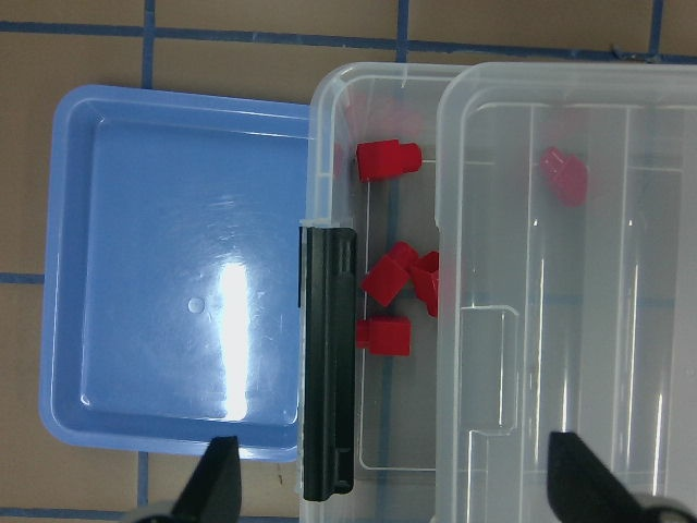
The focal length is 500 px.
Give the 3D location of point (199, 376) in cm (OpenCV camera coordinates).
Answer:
(-14.8, 11.0, 49.3)

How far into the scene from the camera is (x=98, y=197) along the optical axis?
0.48 m

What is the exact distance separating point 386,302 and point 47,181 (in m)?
0.34

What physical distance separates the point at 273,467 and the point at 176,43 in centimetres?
41.9

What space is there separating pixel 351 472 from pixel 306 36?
1.249 feet

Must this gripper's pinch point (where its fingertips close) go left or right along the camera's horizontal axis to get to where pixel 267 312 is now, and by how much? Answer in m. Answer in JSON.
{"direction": "left", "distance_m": 0.094}

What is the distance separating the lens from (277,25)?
18.62 inches

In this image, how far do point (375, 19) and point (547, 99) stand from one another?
0.722ft

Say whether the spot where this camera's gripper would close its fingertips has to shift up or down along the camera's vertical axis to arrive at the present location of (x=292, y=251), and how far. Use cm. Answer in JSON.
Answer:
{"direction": "up", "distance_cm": 6.9}

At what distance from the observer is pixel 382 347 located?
0.46 meters

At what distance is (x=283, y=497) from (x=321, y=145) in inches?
14.31

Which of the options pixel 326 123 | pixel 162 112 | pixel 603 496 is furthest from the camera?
pixel 162 112

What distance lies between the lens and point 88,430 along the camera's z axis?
47.3cm

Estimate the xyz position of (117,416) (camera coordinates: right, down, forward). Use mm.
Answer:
(-228, 149, 491)

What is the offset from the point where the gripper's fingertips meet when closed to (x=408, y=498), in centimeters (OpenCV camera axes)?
(4.5, 17.8, 34.5)

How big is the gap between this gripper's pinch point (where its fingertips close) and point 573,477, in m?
0.06

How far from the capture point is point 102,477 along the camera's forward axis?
0.50 meters

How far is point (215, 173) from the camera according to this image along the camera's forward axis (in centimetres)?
47.9

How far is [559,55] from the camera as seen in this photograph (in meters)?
0.48

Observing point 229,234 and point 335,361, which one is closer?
point 335,361

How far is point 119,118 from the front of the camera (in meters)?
0.47

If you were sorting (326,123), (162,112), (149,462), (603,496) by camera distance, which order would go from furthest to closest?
1. (149,462)
2. (162,112)
3. (326,123)
4. (603,496)

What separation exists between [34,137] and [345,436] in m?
0.40

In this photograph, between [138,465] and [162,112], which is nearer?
[162,112]

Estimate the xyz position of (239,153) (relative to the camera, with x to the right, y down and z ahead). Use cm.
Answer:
(-10.6, -10.5, 47.9)

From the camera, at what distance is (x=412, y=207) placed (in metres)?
0.48
